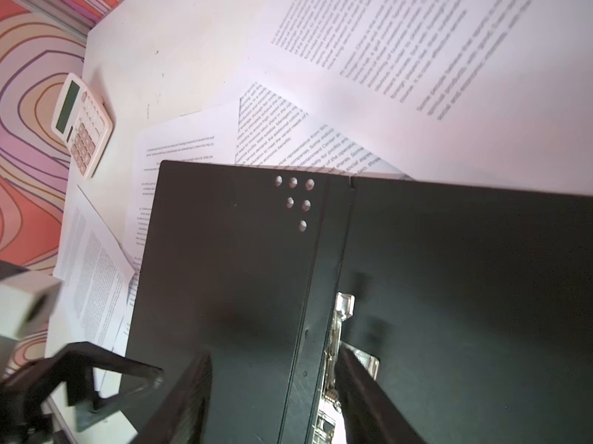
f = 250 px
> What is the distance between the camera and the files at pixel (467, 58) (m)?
~0.153 meters
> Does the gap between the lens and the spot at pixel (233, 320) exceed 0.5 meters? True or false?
false
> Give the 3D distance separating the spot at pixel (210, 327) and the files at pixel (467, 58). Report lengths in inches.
~10.7 inches
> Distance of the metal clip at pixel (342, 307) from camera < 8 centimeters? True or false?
false
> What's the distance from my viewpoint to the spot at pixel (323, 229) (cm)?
~18.7 centimeters
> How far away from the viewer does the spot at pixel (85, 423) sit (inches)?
~7.9 inches
